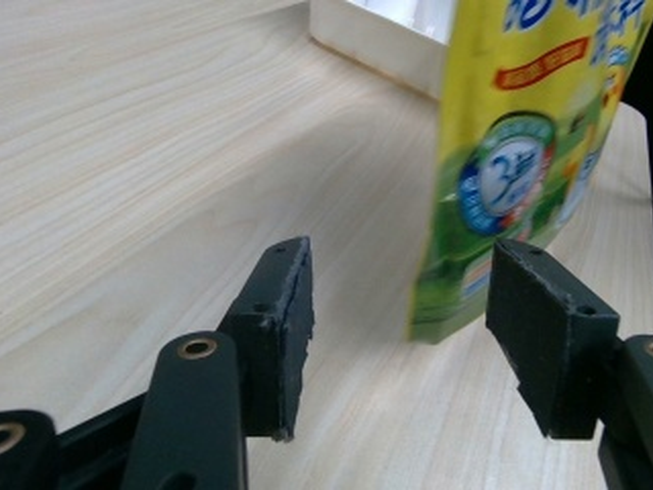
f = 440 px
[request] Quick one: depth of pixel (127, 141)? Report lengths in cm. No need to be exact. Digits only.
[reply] 27
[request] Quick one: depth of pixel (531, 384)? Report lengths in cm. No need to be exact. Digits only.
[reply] 8
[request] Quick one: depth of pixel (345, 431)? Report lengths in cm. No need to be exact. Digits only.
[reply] 18
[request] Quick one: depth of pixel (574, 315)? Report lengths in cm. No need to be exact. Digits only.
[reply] 7
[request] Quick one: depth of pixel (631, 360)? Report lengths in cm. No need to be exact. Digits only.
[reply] 6
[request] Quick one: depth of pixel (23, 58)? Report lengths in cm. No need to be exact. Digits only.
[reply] 30
